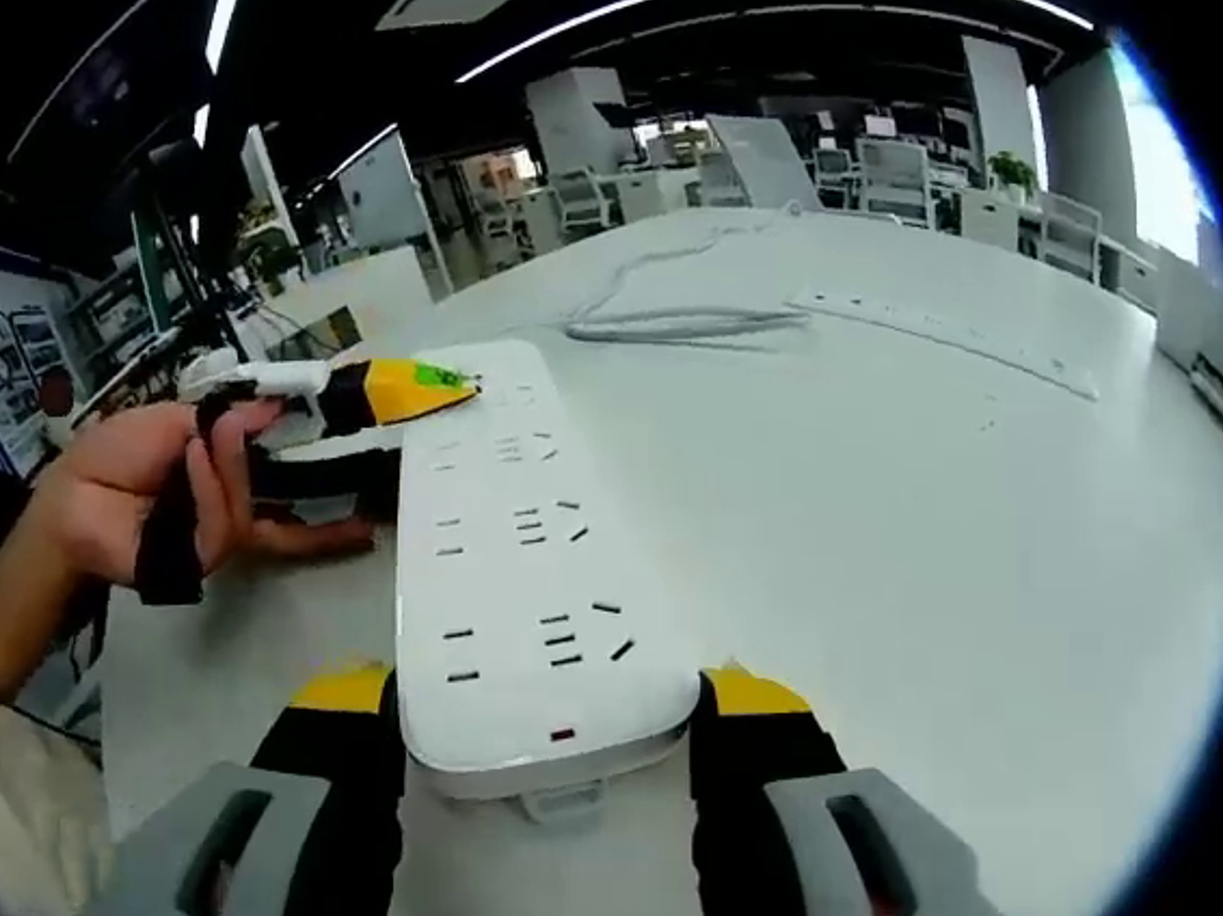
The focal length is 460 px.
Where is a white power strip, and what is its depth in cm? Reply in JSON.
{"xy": [545, 672], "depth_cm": 9.8}
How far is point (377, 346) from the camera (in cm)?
49.9
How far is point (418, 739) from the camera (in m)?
0.09
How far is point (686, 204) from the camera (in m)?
3.04
